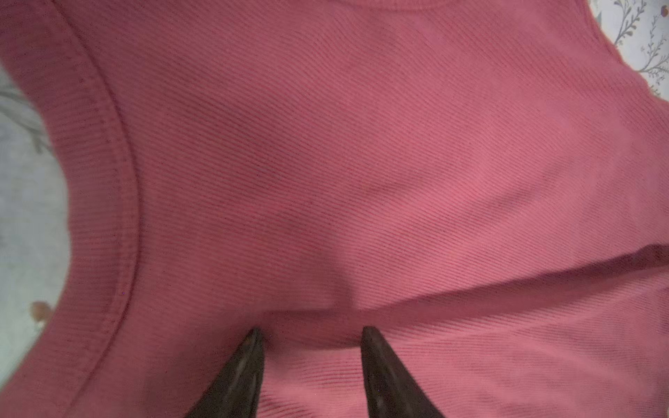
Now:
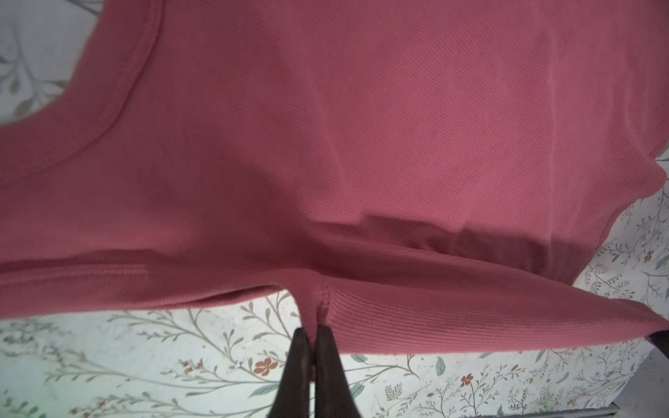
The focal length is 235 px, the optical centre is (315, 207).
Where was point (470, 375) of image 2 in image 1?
out of view
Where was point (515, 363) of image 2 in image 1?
out of view
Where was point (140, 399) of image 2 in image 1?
out of view
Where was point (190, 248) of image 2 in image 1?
out of view
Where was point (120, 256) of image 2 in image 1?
out of view
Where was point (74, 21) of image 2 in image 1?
moved
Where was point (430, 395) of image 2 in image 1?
out of view
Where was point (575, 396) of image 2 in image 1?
out of view
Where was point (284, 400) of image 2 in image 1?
on the gripper
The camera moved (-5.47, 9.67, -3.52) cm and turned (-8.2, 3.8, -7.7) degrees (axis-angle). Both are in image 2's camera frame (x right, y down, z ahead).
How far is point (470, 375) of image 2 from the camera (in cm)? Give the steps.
Match in image 1: out of view, so can't triangulate
Depth by eye ≈ 26.2 cm
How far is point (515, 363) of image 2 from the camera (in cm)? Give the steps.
Match in image 1: out of view, so can't triangulate
Depth by eye ≈ 28.5 cm
